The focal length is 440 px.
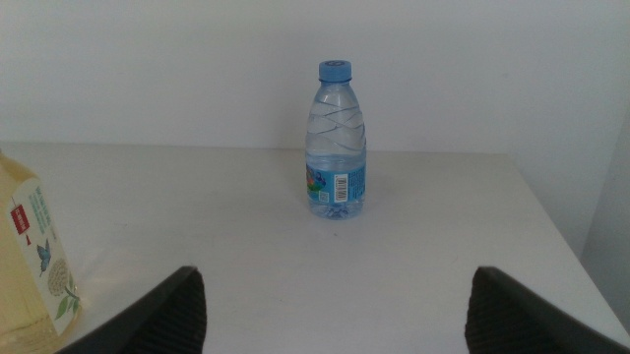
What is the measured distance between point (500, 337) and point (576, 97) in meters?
0.602

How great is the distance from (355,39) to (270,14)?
4.60 inches

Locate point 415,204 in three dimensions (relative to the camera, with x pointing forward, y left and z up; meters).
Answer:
(0.526, -0.120, -0.032)

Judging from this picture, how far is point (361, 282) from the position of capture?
40.4 centimetres

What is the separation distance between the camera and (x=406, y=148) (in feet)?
2.153

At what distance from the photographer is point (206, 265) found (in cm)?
42.7

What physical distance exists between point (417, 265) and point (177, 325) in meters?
0.355

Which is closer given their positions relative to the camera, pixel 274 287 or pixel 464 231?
pixel 274 287

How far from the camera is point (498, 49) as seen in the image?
0.579 meters

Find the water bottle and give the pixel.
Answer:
(335, 140)

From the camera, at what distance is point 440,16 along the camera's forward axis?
1.856ft

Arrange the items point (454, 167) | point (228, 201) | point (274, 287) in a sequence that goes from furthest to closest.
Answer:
point (454, 167) > point (228, 201) > point (274, 287)

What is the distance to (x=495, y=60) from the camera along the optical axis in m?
0.585

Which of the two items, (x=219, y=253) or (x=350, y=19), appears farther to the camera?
(x=350, y=19)

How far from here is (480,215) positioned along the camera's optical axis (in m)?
0.503

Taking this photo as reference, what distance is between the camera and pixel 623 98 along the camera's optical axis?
593 mm

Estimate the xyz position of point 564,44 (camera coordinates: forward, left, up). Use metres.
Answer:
(0.568, -0.317, 0.168)

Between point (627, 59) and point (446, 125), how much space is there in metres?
0.235

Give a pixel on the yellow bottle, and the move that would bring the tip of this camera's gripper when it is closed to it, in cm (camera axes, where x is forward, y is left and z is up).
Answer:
[30,257], offset (18.2, 19.8, -2.3)
